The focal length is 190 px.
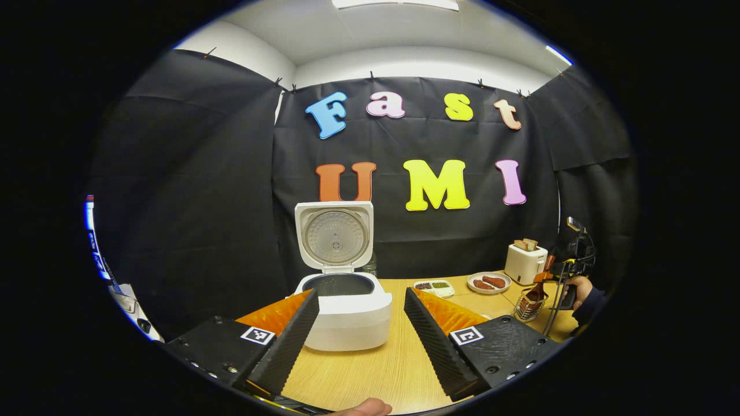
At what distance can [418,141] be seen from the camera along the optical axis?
0.88 m

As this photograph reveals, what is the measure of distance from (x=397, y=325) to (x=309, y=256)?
0.35m

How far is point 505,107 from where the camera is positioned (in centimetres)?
73.2

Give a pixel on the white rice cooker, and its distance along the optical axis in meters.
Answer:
(347, 315), 0.287 meters

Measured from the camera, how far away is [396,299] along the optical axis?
598 mm

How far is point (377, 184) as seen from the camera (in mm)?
901

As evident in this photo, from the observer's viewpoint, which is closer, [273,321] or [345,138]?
[273,321]

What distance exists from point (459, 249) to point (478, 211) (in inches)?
9.65

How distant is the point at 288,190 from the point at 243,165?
11.52 inches

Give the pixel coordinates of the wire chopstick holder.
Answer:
[529, 304]

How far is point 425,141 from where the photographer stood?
877mm

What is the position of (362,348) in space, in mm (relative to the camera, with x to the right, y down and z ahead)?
(-14, 348, 298)

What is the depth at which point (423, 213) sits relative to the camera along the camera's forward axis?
2.864ft

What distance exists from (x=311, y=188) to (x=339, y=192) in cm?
15.5

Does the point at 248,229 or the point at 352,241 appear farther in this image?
the point at 248,229

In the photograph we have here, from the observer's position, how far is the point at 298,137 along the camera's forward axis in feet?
3.06

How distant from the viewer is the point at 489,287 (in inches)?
21.79

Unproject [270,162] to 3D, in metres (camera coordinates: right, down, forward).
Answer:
(-0.541, -0.294, 0.877)

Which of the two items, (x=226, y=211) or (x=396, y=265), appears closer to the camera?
(x=226, y=211)
